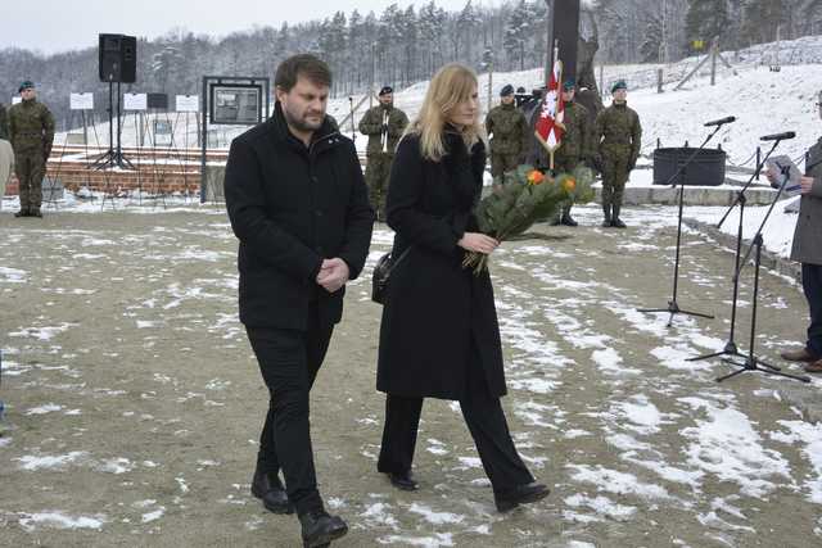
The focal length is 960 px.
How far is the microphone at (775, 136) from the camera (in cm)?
552.0
